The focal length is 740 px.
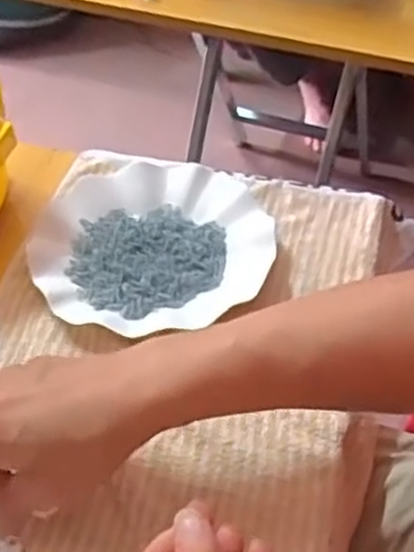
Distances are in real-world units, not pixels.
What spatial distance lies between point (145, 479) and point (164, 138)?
1456 mm

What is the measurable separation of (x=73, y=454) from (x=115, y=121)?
149.3cm

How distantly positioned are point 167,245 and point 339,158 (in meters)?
0.996

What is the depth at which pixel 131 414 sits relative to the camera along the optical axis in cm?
37.5

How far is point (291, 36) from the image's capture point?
0.827 meters

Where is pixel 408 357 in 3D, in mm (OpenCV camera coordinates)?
(106, 43, 389)

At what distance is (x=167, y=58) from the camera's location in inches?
69.01

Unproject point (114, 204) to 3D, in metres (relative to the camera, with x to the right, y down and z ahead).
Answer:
(-0.078, -0.058, 0.620)

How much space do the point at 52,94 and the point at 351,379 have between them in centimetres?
146.6

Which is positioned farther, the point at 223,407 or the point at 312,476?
the point at 312,476

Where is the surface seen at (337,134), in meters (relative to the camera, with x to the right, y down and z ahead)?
(0.249, -0.268, 1.465)

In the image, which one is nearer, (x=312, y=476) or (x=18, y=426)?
(x=18, y=426)

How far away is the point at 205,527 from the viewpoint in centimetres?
34.3

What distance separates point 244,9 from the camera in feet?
2.892

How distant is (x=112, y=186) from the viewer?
622 mm

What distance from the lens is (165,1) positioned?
904mm

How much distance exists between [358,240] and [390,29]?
0.336 m

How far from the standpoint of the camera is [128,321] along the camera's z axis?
520 mm

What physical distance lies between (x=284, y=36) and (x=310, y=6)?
5.2cm

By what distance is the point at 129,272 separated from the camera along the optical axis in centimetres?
55.4
